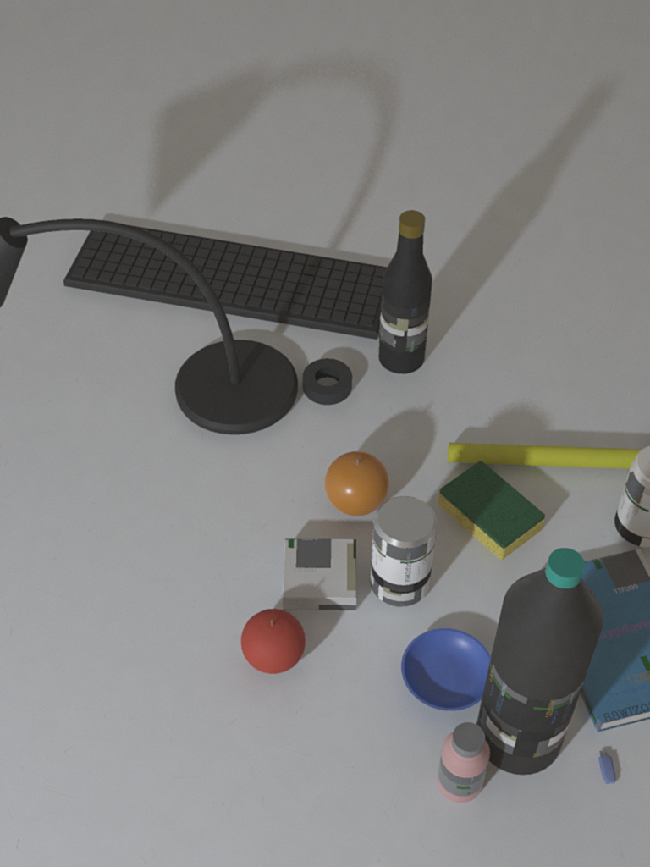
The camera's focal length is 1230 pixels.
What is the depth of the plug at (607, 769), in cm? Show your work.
True span ~ 3.3 cm
Opposite edges: (603, 750), (610, 783)
Span in pixels = sqrt((610 - 603)**2 + (783 - 750)**2) = 34 px
Depth = focal length * true span / span in pixels = 1230 * 3.3 / 34 = 119.4 cm
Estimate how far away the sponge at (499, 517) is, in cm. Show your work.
True span ~ 11.0 cm
Opposite edges: (456, 477), (526, 541)
Span in pixels = sqrt((526 - 456)**2 + (541 - 477)**2) = 95 px
Depth = focal length * true span / span in pixels = 1230 * 11.0 / 95 = 142.4 cm
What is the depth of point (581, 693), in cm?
127.5
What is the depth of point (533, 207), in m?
1.787
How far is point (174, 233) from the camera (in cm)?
172.4
